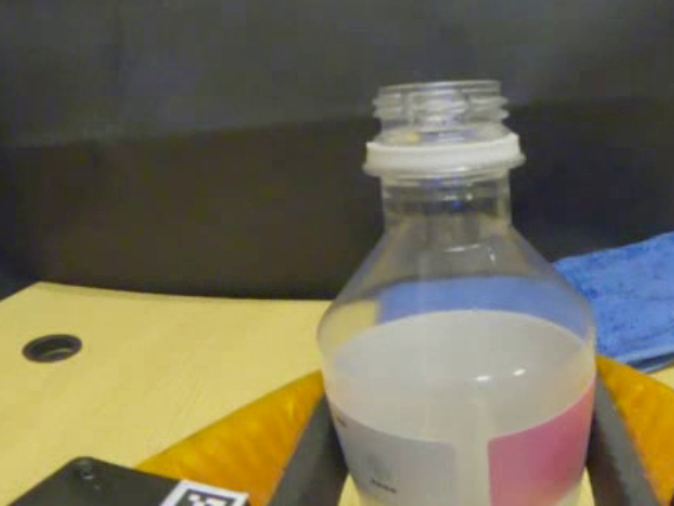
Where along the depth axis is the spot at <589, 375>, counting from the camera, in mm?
around 98 mm

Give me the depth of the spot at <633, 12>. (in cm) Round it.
around 34 cm

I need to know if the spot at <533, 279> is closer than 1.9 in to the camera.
no

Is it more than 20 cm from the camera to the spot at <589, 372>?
no

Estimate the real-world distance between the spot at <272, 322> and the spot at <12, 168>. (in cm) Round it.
around 34 cm

